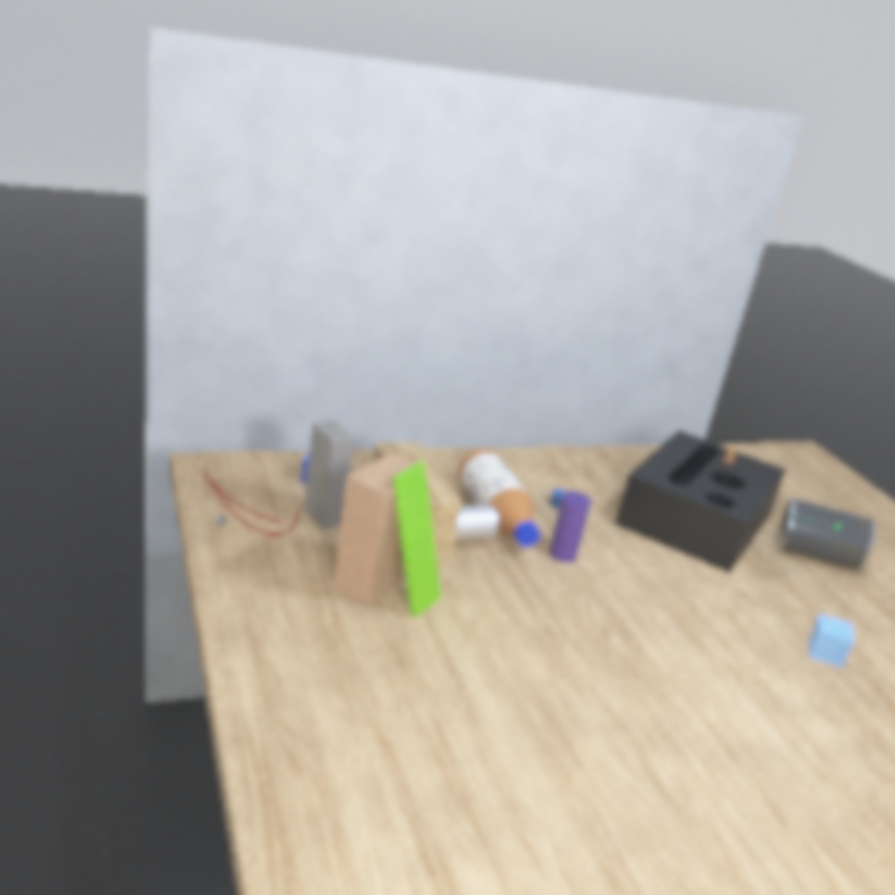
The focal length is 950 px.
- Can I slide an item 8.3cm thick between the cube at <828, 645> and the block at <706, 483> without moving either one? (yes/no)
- Yes
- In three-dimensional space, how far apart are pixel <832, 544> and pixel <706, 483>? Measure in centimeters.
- 17.7cm
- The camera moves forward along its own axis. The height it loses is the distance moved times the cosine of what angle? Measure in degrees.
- 64 degrees
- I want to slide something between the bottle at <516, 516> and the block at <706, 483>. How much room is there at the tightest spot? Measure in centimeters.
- 12.9cm
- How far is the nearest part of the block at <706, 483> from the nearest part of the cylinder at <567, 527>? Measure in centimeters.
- 10.5cm
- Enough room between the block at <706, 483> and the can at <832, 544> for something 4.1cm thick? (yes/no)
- No
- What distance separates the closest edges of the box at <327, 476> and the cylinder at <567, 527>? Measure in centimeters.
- 25.8cm
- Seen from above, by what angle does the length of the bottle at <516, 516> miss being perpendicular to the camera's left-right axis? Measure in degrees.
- 24 degrees
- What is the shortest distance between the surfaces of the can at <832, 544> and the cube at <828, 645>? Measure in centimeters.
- 17.1cm
